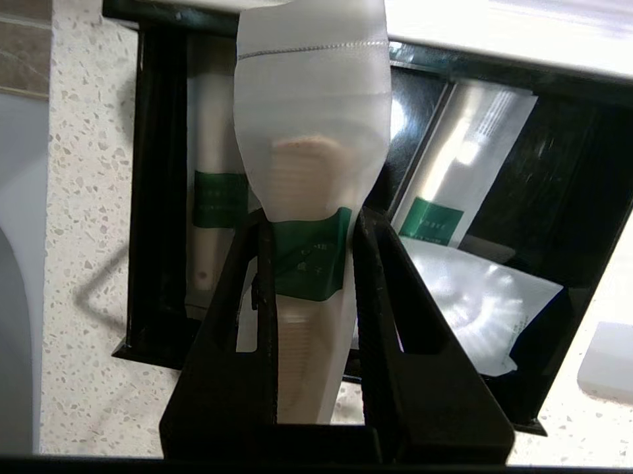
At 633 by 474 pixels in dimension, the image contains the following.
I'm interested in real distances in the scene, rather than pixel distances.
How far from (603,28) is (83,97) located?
0.733ft

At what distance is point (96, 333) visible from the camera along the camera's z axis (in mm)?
247

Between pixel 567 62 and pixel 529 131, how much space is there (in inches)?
2.14

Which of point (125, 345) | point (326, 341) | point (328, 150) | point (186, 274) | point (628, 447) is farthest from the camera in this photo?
point (628, 447)

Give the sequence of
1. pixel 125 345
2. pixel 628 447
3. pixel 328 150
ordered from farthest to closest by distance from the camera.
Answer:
pixel 628 447
pixel 125 345
pixel 328 150

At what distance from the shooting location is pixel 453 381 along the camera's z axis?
0.259 ft

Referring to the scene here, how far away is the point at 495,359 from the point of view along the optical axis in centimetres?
20.3

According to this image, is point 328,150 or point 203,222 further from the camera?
point 203,222

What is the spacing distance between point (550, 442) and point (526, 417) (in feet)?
0.259

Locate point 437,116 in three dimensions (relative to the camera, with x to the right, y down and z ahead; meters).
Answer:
(0.055, -0.055, 0.201)

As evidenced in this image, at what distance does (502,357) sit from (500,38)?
0.135m

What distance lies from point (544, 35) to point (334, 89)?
8.8cm

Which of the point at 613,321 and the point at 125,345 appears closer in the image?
the point at 125,345

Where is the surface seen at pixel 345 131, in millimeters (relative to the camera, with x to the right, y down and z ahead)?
(7, -27, 113)

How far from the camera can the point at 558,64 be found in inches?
6.04

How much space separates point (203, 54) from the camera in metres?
0.185

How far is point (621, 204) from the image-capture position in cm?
18.4

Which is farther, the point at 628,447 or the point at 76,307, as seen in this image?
the point at 628,447

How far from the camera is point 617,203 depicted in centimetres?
18.7

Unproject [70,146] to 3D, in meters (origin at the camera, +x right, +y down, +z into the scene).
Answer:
(-0.131, -0.048, 0.217)

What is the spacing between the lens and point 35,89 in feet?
1.463

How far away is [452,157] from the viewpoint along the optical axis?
0.657 ft

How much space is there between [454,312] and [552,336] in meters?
0.046
